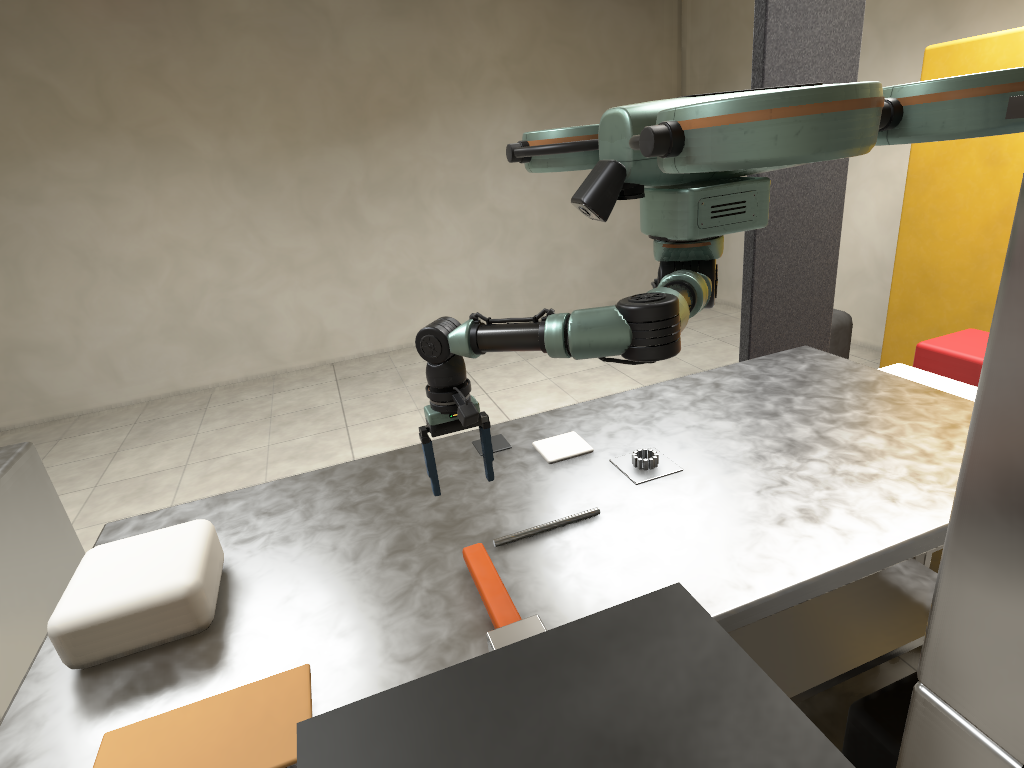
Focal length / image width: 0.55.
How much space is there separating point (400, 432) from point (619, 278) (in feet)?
10.495

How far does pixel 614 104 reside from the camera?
5.362 metres

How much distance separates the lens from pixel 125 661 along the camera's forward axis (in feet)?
3.297

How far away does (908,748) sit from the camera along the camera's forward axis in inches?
33.95

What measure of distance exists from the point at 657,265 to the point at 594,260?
749mm

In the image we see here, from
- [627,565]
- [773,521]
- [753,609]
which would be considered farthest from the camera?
[773,521]

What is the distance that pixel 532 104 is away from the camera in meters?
5.112

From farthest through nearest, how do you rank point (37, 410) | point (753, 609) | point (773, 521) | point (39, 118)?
point (37, 410)
point (39, 118)
point (773, 521)
point (753, 609)

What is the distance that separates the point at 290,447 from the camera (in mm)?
3725

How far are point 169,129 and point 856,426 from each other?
4.852 meters

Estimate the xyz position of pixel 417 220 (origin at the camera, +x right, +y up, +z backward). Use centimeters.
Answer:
(-83.3, 144.2, -509.9)

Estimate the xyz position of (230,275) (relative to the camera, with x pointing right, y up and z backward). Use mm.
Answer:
(-2306, 889, -4737)

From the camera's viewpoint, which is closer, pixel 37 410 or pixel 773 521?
pixel 773 521

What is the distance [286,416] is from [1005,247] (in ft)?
13.809

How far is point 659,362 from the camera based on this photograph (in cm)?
441.0

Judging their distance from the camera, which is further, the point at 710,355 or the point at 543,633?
the point at 710,355

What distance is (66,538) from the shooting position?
2046 millimetres

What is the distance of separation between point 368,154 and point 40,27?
222.5 cm

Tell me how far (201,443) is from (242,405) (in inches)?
24.57

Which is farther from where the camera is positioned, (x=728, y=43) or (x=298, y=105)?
(x=728, y=43)

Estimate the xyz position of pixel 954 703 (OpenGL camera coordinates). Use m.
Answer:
(0.591, -0.426, -0.772)

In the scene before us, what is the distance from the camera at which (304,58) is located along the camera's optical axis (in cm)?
442.7

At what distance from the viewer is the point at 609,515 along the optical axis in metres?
1.245
